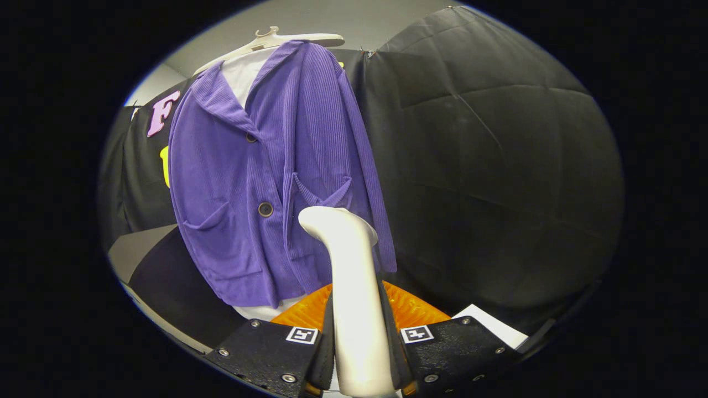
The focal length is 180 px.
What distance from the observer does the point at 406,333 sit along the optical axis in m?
0.061

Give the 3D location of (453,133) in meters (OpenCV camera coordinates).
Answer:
(0.302, -0.263, 0.472)

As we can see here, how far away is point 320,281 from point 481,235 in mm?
487

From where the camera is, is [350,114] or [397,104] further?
[397,104]

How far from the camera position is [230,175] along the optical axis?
22.5cm

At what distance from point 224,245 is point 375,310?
28.5 cm

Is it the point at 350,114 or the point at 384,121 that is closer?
the point at 350,114

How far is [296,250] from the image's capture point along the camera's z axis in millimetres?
250

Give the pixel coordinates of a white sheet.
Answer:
(492,325)

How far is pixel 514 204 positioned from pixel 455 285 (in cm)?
44.8

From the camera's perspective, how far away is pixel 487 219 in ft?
1.421

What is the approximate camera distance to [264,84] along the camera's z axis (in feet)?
0.638

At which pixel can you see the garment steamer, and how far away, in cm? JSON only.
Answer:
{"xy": [354, 298], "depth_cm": 10.0}

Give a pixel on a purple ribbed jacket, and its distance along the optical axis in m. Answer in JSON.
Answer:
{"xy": [276, 177], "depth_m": 0.236}

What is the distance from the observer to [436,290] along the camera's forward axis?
0.698 meters

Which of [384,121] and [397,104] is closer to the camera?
[397,104]

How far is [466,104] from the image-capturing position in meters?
0.383

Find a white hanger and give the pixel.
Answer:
(271, 40)

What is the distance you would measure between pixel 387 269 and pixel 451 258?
1.333 feet

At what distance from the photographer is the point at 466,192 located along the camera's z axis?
0.493 meters

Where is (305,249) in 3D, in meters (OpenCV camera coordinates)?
(-0.079, 0.075, 0.261)
